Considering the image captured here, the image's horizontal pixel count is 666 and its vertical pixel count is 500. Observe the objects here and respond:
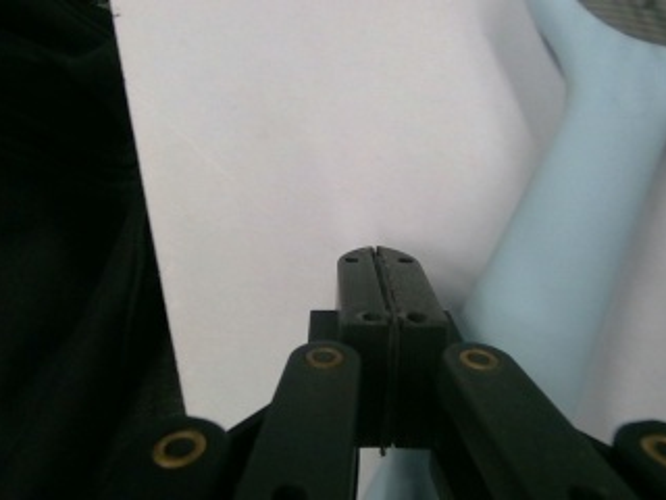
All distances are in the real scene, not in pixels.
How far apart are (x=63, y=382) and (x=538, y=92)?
0.644ft

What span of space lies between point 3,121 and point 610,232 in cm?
22.6

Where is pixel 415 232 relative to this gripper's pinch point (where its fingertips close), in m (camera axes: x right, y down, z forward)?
(0.013, -0.011, 0.004)

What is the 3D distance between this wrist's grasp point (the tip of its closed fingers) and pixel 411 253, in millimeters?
14

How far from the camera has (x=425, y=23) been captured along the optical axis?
12.6 centimetres

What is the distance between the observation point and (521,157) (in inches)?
4.45

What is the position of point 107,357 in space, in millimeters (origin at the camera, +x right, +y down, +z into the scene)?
(-92, 44, 182)

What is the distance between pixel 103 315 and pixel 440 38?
0.531ft

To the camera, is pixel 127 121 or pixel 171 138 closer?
pixel 171 138

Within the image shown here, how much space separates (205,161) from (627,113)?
10.6cm

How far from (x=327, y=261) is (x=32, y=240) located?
5.65 inches

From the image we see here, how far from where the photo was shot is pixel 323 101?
0.424ft

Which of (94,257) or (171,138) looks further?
(94,257)

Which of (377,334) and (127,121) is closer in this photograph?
(377,334)

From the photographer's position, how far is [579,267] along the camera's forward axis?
0.080 meters

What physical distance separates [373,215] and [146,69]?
3.61 inches

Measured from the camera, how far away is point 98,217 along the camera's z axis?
209 millimetres

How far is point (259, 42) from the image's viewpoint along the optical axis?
0.138m

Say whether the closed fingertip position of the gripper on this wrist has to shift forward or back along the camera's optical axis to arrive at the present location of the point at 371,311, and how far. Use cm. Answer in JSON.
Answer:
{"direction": "back", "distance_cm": 3.6}

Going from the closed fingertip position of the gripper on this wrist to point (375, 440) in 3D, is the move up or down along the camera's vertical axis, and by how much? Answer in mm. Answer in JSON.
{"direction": "down", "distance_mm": 26}

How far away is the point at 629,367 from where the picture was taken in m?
0.100

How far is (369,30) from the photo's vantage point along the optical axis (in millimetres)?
130

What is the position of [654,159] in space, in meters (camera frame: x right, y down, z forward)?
(0.070, -0.020, 0.098)

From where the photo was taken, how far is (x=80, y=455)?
0.178m

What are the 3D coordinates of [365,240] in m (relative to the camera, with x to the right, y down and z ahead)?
(0.008, -0.002, 0.119)

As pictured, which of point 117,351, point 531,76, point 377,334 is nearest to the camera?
point 377,334

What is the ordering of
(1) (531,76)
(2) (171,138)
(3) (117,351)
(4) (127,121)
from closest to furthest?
(1) (531,76), (2) (171,138), (3) (117,351), (4) (127,121)
